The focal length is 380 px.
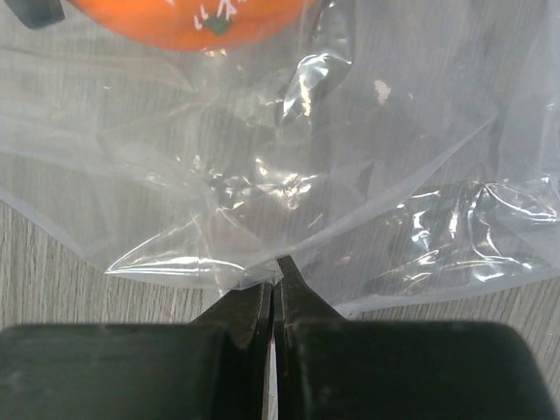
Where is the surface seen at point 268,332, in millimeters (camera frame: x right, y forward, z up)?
(-3, 92, -30)

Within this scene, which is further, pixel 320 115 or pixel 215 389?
pixel 320 115

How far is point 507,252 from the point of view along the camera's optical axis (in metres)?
0.182

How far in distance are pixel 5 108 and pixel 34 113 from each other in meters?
0.014

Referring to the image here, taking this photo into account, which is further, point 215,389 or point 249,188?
point 249,188

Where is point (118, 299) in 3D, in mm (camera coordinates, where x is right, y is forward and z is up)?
(-84, 195, -47)

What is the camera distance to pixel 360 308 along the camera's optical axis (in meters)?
0.191

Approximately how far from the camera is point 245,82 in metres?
0.169

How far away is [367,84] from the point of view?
166 mm

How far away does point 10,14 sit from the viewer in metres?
0.165

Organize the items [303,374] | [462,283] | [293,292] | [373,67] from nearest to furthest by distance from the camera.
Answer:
[303,374], [293,292], [373,67], [462,283]

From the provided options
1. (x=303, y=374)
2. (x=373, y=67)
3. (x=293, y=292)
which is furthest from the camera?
(x=373, y=67)

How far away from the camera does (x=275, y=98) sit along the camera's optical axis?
0.170 meters

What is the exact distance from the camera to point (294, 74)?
6.59 inches

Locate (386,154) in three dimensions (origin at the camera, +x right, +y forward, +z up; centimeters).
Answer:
(4.9, 17.3, 2.5)

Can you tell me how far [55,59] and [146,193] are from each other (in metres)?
0.071

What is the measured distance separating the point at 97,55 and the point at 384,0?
0.416ft

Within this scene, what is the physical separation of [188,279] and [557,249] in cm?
18.0

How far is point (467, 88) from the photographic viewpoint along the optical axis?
0.165m

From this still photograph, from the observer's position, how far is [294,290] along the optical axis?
102mm

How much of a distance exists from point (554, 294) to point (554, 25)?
0.403 ft

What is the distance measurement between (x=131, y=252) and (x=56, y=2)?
0.450ft

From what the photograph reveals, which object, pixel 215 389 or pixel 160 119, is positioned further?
pixel 160 119
